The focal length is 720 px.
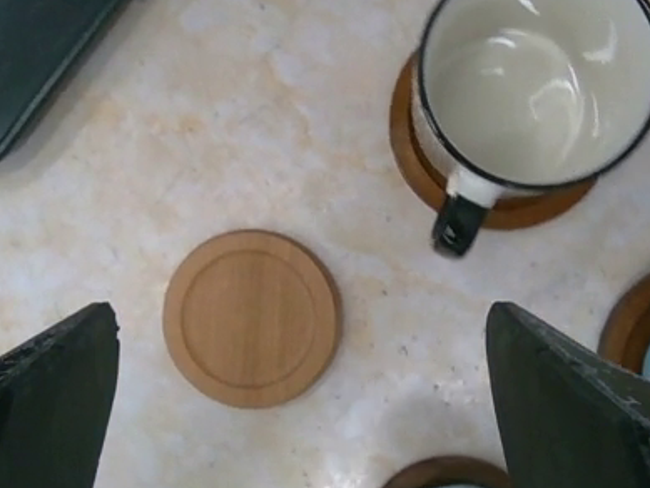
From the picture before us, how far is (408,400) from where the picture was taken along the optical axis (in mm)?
367

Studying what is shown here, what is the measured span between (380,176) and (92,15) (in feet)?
0.57

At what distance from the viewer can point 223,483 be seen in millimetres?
376

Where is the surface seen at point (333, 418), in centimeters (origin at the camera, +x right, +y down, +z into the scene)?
(0.4, 8.8, 37.1)

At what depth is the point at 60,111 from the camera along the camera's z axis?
14.93 inches

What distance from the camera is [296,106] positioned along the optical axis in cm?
36.9

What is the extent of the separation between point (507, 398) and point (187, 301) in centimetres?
25.7

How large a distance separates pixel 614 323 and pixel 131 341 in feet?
0.80

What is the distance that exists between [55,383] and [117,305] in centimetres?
27.7

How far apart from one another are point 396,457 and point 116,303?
0.17m

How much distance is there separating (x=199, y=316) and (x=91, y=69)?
0.14m

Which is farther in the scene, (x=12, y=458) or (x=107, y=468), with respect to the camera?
(x=107, y=468)

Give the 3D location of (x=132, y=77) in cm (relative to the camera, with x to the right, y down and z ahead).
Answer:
(-10.1, -8.7, 37.5)

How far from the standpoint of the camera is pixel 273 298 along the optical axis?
0.37 metres

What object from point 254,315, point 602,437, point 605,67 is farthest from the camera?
point 254,315

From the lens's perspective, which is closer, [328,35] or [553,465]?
[553,465]

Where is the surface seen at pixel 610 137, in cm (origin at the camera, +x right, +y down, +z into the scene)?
(11.2, -4.2, 28.1)

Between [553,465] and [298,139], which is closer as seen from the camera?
[553,465]

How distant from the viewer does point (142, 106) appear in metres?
0.38

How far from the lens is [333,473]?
371mm

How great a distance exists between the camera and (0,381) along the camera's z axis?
98 mm

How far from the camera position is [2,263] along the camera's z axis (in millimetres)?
383

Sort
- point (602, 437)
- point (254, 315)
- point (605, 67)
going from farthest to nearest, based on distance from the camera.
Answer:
point (254, 315)
point (605, 67)
point (602, 437)
